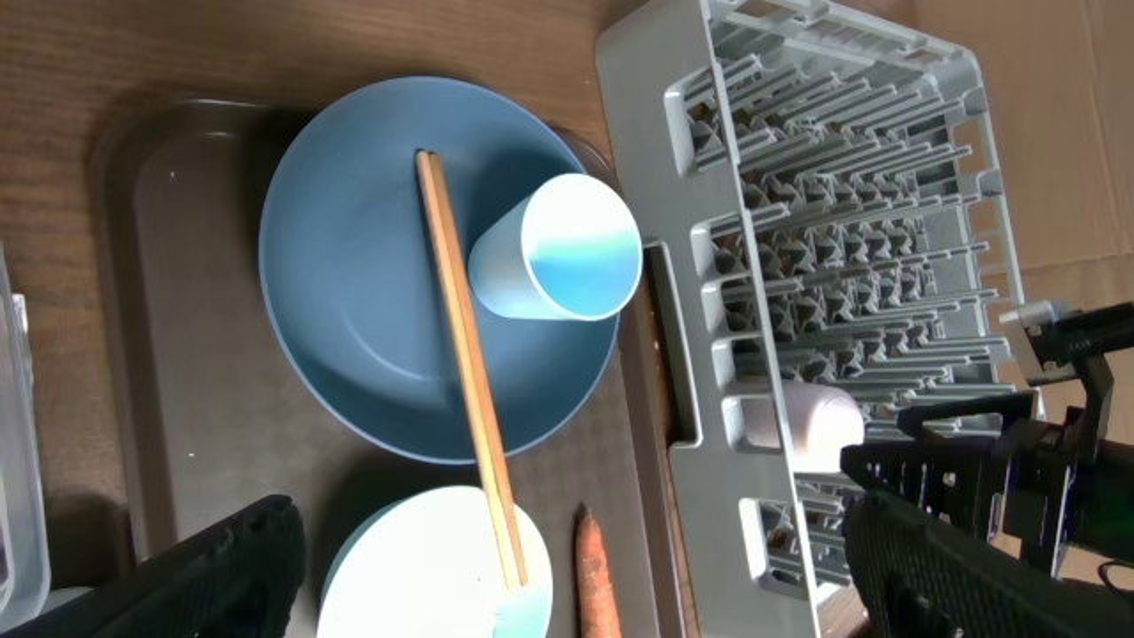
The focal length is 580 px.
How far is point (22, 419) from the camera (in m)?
0.208
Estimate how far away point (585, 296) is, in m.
0.320
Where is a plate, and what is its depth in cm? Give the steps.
Pixel: (415, 578)
Edge pixels: (335, 561), (548, 561)
Span in the image = 548 - 335 = 213 px
Real span ≈ 11.0 cm
Depth = focal length · real span / span in the image = 580 · 11.0 / 213 = 30.0 cm
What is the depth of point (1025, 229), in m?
0.742
